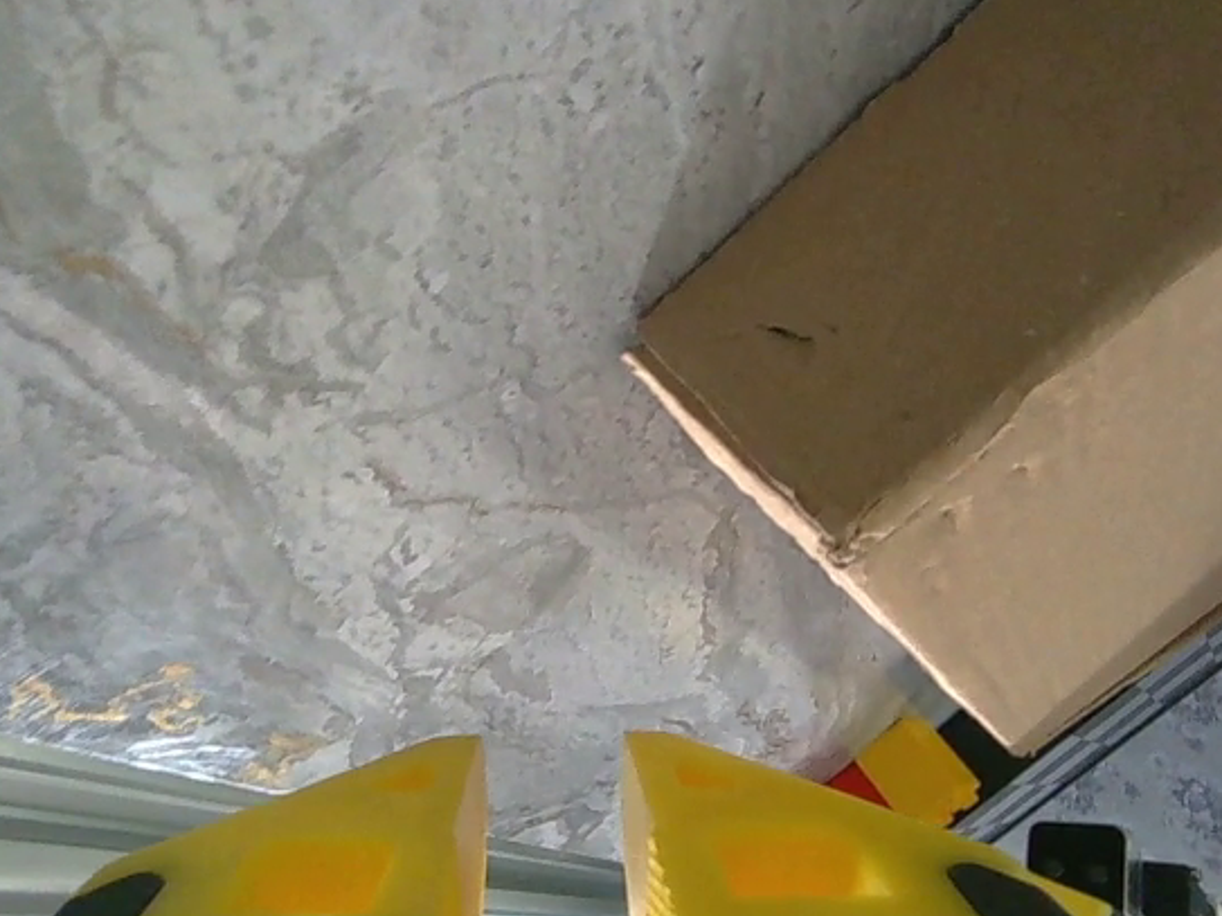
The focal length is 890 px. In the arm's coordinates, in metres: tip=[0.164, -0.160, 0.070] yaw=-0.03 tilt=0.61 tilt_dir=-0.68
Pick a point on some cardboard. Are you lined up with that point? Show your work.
Cardboard: at (962, 356)
Going straight down, the gripper lands at: (343, 422)
Offset right in the image ~ 0.072 m
Offset up in the image ~ 0.016 m
Image right, in the arm's axes = (cos(yaw), sin(yaw)) = (cos(-0.03), sin(-0.03)) = (1.000, -0.030)
Image up, in the arm's axes = (-sin(yaw), cos(yaw)) = (0.030, 1.000)
Move = offset right * image right + offset up * image up = 0.072 * (1.000, -0.030) + 0.016 * (0.030, 1.000) = (0.072, 0.014) m
Target = tip + move = (0.164, -0.160) + (0.072, 0.014) = (0.236, -0.146) m
Distance to move = sqrt(0.072**2 + 0.014**2) = 0.073 m
Lined up (within 0.02 m)? 0.073 >= 0.02, so no
